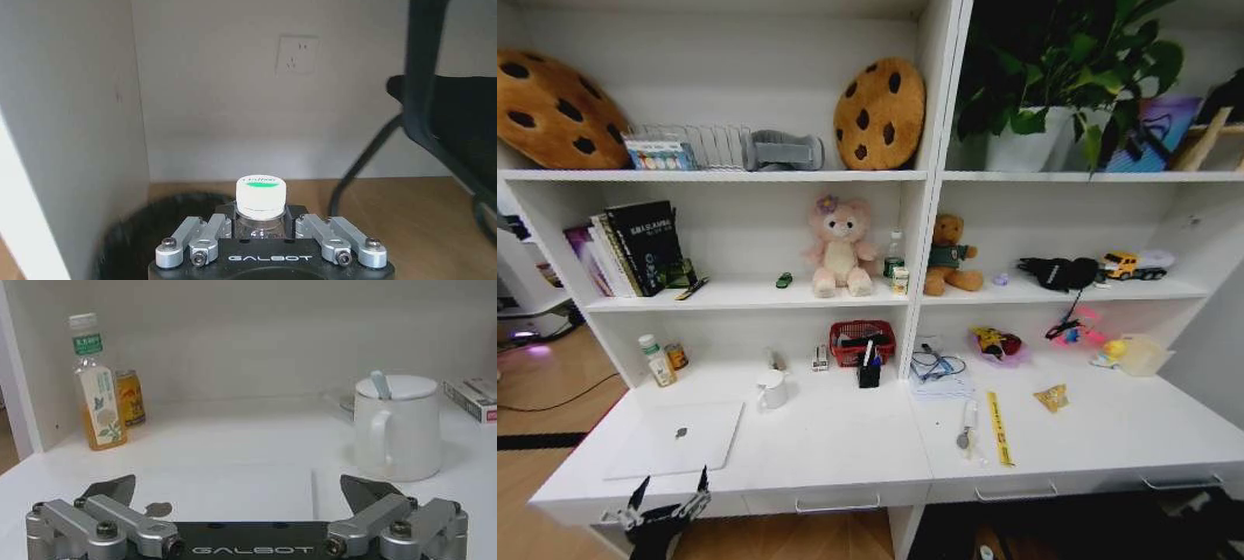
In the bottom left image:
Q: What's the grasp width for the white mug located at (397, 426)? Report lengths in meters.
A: Roughly 0.089 m
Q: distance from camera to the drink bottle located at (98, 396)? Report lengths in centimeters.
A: Roughly 64.6 cm
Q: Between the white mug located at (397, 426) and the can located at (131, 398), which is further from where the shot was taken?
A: The can
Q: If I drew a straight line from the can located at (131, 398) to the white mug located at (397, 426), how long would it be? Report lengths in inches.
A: Roughly 17.2 in
